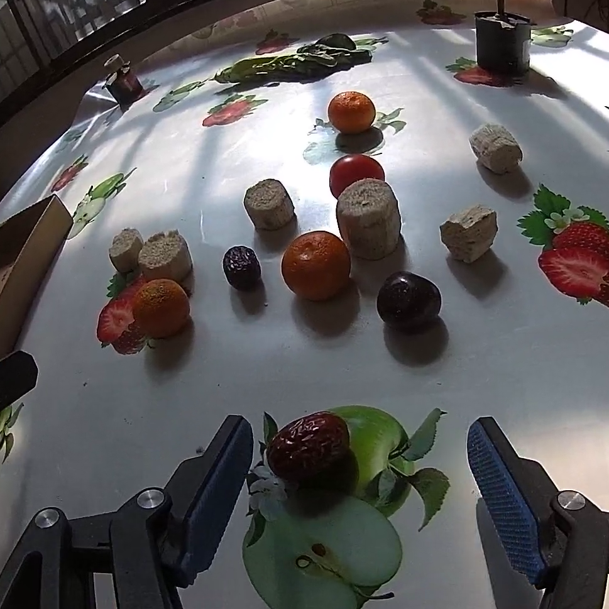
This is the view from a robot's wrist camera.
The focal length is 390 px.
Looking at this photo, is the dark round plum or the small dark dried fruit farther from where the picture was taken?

The small dark dried fruit

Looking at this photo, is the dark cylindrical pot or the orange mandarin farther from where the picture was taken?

The dark cylindrical pot

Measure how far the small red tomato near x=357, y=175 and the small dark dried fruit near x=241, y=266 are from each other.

Approx. 8 cm

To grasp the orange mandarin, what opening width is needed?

Approx. 3 cm

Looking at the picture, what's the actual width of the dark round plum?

Approx. 3 cm

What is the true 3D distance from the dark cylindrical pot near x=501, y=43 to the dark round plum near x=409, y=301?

Approx. 31 cm

